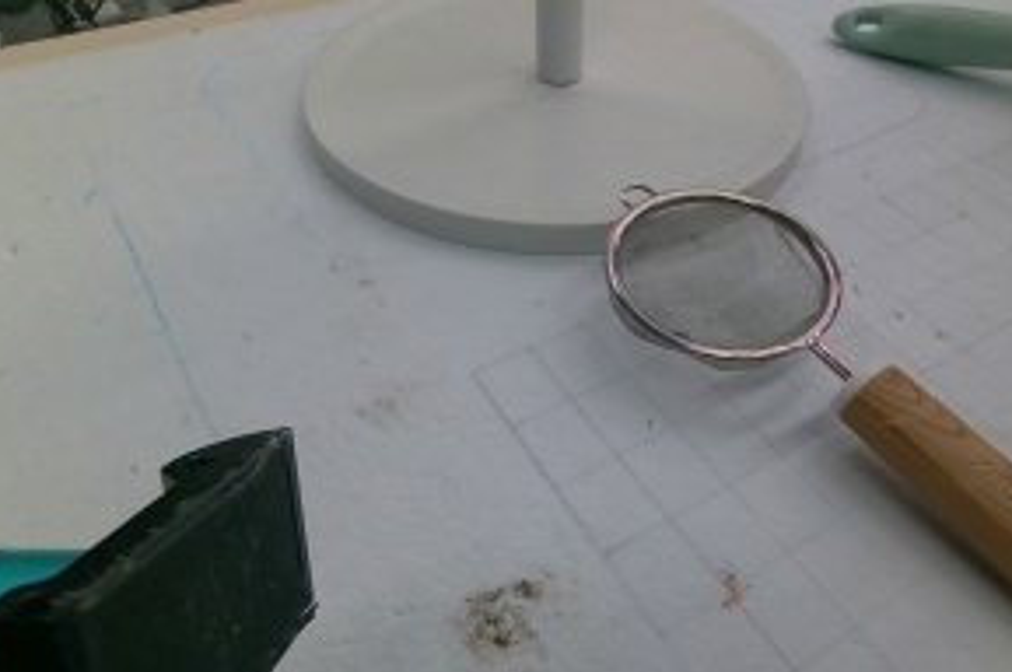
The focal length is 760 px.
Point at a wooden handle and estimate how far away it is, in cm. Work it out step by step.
Pixel: (982, 495)
Endpoints: (928, 506), (991, 445)
Span in the image = √((991 − 928)² + (506 − 445)²) = 88 px
Physical span ≈ 2.1 cm
Distance from the camera = focal length × physical span ÷ span in the image = 760 × 2.1 ÷ 88 = 18.1 cm
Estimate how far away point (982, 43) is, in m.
0.34
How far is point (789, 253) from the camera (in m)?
0.24
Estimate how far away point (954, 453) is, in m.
0.18
